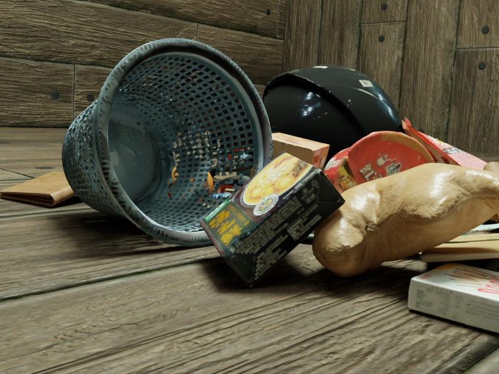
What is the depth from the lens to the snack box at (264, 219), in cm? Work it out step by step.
Edges: (222, 258), (322, 172)
Actual size parallel to the image plane ≈ 12.5 cm
Size in pixels = √((322 - 222)² + (258 - 172)²) = 132 px
Focal length ≈ 560 px
Depth = focal length · actual size / size in pixels = 560 · 12.5 / 132 = 53.0 cm
